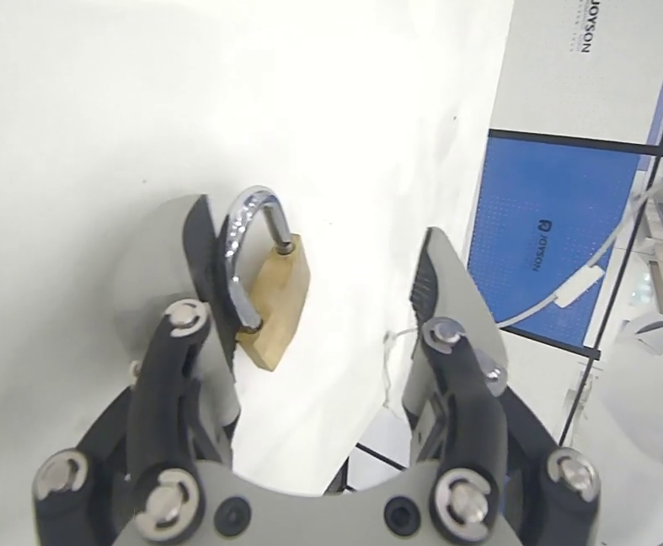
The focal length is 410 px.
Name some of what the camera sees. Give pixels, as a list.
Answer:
- lock [280, 298]

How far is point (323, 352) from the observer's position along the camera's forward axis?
0.239 meters

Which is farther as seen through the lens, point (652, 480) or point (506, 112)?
point (506, 112)

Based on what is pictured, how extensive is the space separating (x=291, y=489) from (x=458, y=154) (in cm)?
31.6

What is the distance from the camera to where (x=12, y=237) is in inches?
3.23

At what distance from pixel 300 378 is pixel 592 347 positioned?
132.24 inches

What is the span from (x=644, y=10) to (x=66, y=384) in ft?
10.313

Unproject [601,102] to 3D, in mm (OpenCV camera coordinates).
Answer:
(1713, -1074, 2418)

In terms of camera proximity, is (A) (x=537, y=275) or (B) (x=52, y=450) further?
(A) (x=537, y=275)

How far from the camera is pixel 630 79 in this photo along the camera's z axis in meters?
2.281

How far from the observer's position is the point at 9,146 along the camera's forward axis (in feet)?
0.249

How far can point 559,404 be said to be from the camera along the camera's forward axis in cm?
330.2

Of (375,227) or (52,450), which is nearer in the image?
(52,450)

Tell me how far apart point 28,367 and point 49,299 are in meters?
0.017

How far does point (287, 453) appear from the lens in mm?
245

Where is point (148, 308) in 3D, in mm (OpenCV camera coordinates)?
(-42, 8, 93)

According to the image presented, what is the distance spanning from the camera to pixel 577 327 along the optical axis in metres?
2.941

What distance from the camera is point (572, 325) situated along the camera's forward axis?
2950 mm
